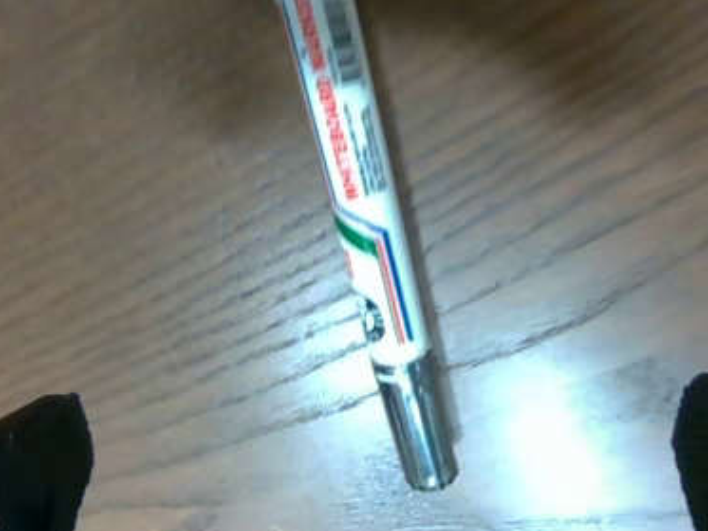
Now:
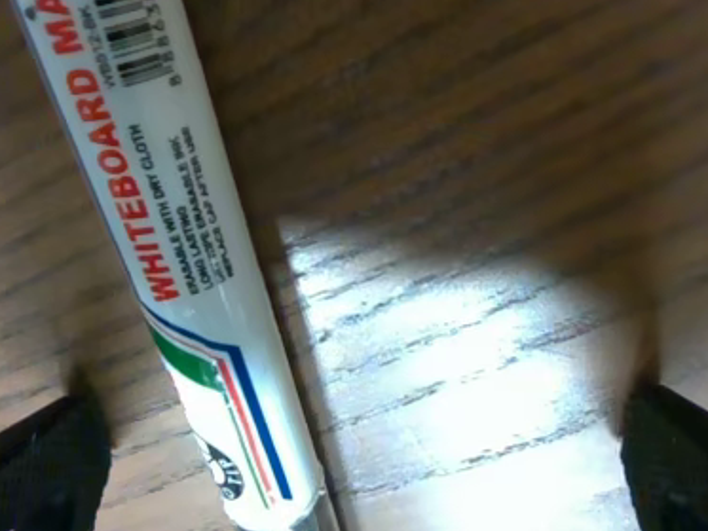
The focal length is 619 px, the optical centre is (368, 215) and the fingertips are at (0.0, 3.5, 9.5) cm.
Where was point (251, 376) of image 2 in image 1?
[393, 252]
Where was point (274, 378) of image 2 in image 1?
[404, 260]
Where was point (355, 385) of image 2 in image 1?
[451, 283]
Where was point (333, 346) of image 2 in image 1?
[438, 253]
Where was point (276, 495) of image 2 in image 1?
[404, 337]
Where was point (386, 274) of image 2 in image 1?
[467, 204]
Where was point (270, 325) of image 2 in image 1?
[403, 225]
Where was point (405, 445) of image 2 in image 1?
[481, 326]
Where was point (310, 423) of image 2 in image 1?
[423, 303]
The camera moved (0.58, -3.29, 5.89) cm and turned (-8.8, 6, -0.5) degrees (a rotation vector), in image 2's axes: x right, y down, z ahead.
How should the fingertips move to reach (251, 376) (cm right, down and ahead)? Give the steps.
Match in image 1: (393, 252)
Lens distortion: small
Without the rotation = (393, 252) rotated by (8.8, -6, 0.5) degrees = (328, 157)
Parallax in y = 157 - 376 = -219 px
Pixels from centre = 157 - 215 = -58 px
Depth = (focal length * move down - pixels from centre * move ahead) / parallax = (619 * (-3.29) - (-58) * 5.89) / (-219) = (-2036.51 - (-341.62)) / (-219) = -1694.89 / (-219) = 7.7 cm
Right of the camera = (x - centre x) * depth / focal length = (251 - 368) * 7.7 / 619 = -1.5 cm
Down from the camera = (y - centre y) * depth / focal length = (376 - 215) * 7.7 / 619 = 2.0 cm
From the fingertips = (right, down, depth) - fingertips = (-1.5, 2.0, 7.7) - (0.0, 3.5, 9.5) = (-1.5, -1.5, -1.8) cm
Between the fingers? no
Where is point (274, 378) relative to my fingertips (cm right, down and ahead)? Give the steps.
Match in image 1: (404, 260)
Lens distortion: small
Without the rotation = (404, 260) rotated by (8.8, -6, 0.5) degrees = (339, 165)
Parallax in y = 165 - 378 = -213 px
Pixels from centre = 165 - 215 = -50 px
Depth = (focal length * move down - pixels from centre * move ahead) / parallax = (619 * (-3.29) - (-50) * 5.89) / (-213) = (-2036.51 - (-294.5)) / (-213) = -1742.01 / (-213) = 8.2 cm
Right of the camera = (x - centre x) * depth / focal length = (274 - 368) * 8.2 / 619 = -1.2 cm
Down from the camera = (y - centre y) * depth / focal length = (378 - 215) * 8.2 / 619 = 2.2 cm
From the fingertips = (right, down, depth) - fingertips = (-1.2, 2.2, 8.2) - (0.0, 3.5, 9.5) = (-1.2, -1.3, -1.3) cm
Between the fingers? maybe
